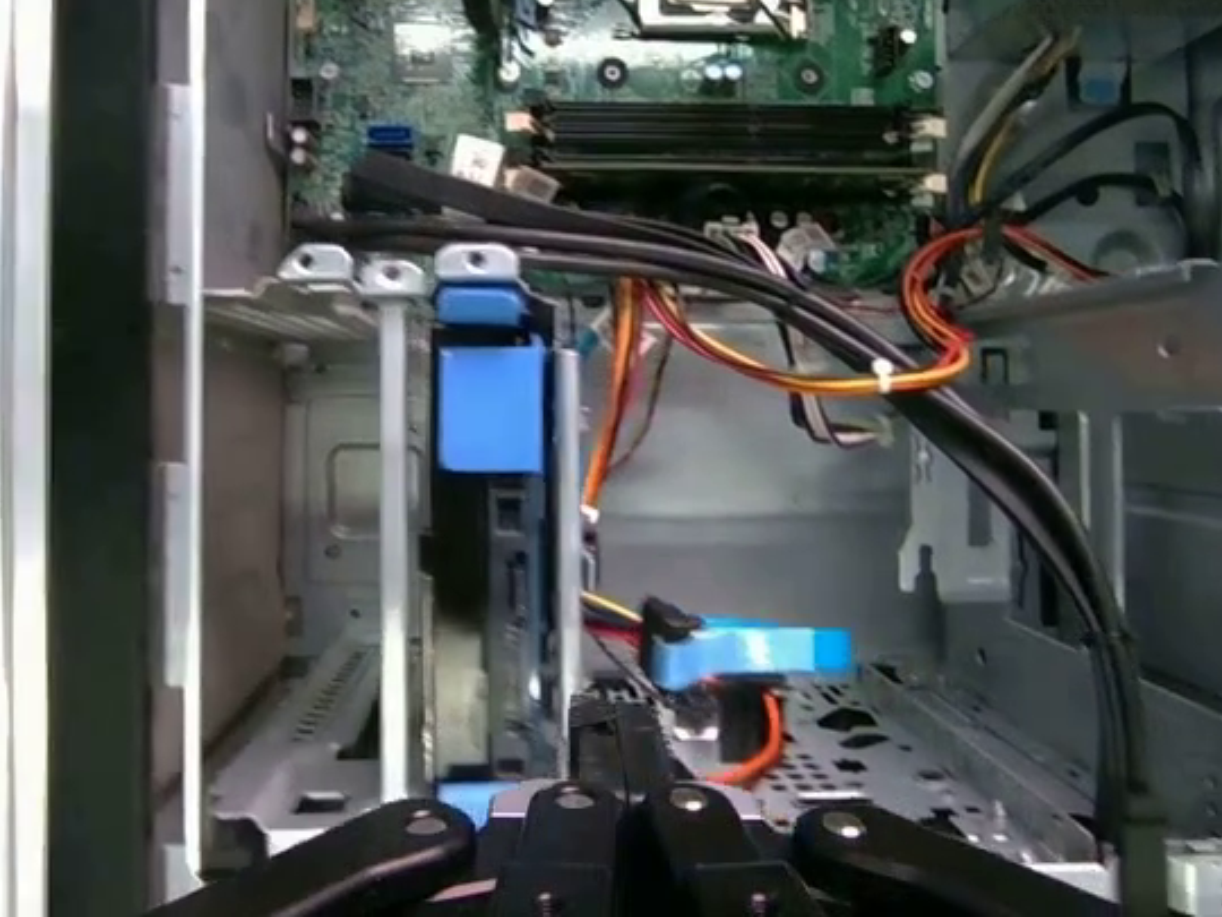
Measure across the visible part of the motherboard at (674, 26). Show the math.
True size ≈ 24.4 cm
Edges: (293, 26), (937, 26)
Size in pixels = 937 − 293 = 644 px
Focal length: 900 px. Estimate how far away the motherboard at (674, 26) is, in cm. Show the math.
Distance = focal length × true size / size in pixels = 900 × 24.4 / 644 = 34.1 cm
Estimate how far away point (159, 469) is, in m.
0.176
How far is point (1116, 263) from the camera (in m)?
0.351
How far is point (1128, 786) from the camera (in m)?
0.207
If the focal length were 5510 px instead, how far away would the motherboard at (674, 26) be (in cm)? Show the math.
Distance = focal length × true size / size in pixels = 5510 × 24.4 / 644 = 208.8 cm
